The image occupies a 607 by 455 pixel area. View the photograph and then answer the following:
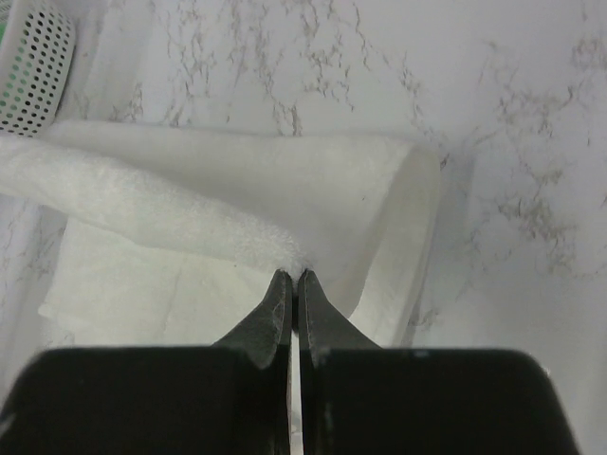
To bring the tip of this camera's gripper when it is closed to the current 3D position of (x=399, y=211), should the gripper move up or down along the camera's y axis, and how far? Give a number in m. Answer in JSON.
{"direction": "up", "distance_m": 0.032}

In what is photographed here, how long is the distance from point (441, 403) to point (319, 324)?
61mm

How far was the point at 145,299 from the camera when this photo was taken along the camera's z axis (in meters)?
0.364

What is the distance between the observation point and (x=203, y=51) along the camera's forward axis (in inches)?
15.29

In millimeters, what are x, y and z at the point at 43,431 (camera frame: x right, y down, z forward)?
(-21, 17, 30)

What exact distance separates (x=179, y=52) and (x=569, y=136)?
378 mm

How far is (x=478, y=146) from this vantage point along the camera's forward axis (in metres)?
0.238

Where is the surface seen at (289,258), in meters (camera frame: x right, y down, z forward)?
(-0.005, 0.012, 0.151)

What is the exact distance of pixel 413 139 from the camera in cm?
25.9

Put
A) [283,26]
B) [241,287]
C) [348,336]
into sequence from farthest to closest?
[283,26], [241,287], [348,336]

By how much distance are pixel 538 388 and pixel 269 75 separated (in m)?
0.345

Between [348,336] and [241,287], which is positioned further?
[241,287]

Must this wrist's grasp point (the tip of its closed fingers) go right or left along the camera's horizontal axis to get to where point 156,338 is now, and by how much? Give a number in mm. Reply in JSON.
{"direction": "left", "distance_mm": 134}

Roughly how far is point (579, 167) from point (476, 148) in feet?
0.185

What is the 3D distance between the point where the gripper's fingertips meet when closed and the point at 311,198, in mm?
132

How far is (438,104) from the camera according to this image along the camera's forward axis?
0.256 metres

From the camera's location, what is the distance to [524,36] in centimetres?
23.7

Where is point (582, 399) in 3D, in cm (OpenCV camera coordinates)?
(14.5, 8.9, 19.0)

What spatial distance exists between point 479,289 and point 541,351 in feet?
0.146

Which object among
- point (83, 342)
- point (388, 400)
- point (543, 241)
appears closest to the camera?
point (388, 400)

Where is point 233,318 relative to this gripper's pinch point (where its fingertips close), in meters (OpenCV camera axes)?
(-0.054, 0.053, 0.154)

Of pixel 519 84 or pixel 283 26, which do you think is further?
pixel 283 26

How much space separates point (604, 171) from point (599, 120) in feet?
0.098

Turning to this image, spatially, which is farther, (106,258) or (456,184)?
(106,258)

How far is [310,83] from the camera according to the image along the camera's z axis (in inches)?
12.32

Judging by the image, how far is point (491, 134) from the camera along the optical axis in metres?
0.235

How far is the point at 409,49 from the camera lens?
0.274 meters
